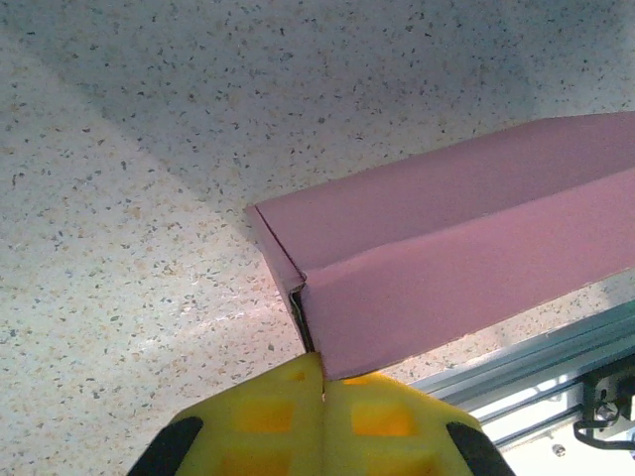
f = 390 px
- Where's the cardboard box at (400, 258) relative to the claw, left or right? Reply in plain English.
- The cardboard box? right.
- Along the approach direction, how far must the gripper still advance to reach the cardboard box? Reply in plain English.
- The cardboard box is 21mm ahead.
- up or down, tool frame, gripper line to the cardboard box, how far
Reply in plain English.
- Should be 22mm up.
